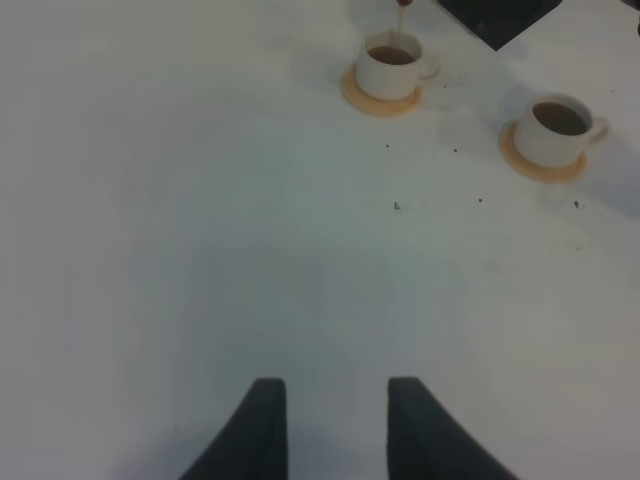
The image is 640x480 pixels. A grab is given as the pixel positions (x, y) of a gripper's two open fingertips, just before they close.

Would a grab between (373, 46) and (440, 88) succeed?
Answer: Yes

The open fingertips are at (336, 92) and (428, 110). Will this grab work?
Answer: No

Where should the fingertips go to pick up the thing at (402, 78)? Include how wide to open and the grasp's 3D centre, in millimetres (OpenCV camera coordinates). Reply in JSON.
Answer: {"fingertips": [[343, 68], [431, 82]], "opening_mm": 76, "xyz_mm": [52, -143, 516]}

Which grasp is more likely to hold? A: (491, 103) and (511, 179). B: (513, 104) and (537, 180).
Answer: B

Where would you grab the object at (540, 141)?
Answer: [[503, 125], [594, 160]]

